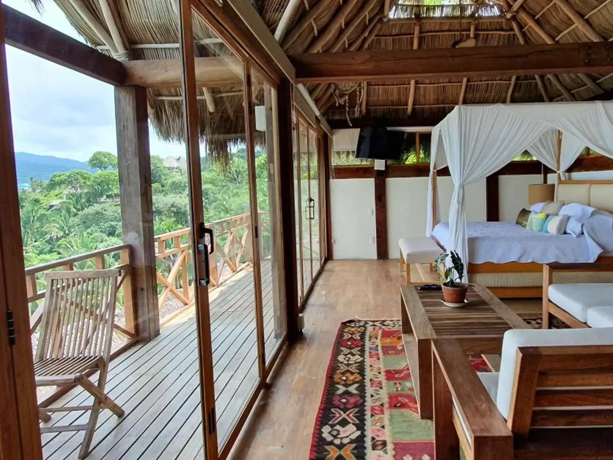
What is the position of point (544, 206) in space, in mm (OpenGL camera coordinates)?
(3232, 326, -5265)

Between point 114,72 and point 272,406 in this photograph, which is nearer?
point 114,72

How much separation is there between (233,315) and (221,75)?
57.5 inches

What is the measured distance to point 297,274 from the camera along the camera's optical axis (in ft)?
14.1

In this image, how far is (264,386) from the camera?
2.78 m

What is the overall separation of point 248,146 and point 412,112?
17.0 ft

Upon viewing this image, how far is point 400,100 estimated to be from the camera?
6878 millimetres

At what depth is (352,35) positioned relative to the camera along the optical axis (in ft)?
16.6

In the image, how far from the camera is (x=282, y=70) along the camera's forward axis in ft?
10.2

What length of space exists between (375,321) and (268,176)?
171cm

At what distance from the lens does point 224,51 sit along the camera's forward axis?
231 cm

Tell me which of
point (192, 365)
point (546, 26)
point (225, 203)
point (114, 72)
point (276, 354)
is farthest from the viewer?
point (546, 26)

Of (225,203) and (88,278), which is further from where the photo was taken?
(225,203)

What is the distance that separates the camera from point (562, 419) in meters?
1.10

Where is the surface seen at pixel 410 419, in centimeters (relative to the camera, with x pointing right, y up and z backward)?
(59, -104, -230)

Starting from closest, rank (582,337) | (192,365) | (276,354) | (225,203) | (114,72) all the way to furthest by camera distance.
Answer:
(582,337) → (114,72) → (192,365) → (225,203) → (276,354)

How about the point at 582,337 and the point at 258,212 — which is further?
the point at 258,212

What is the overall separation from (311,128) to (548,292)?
12.9 ft

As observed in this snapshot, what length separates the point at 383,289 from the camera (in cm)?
511

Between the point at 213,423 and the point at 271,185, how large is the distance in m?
1.92

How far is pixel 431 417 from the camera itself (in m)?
2.26

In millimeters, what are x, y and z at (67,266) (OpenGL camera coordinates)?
(-728, -107, -1395)

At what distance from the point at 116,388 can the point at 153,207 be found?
2.69 ft
